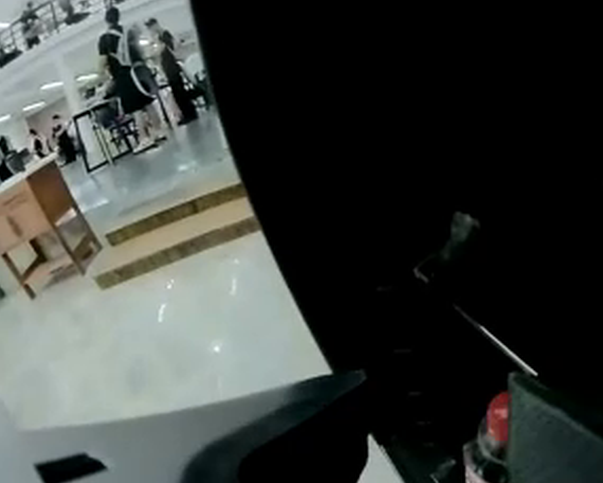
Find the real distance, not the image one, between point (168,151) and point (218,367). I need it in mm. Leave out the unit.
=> 3366
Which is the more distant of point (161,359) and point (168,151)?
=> point (168,151)
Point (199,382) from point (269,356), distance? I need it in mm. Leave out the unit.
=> 272
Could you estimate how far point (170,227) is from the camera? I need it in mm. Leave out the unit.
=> 2243
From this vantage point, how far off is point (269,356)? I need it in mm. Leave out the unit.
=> 1133
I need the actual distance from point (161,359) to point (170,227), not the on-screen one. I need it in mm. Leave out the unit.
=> 1101
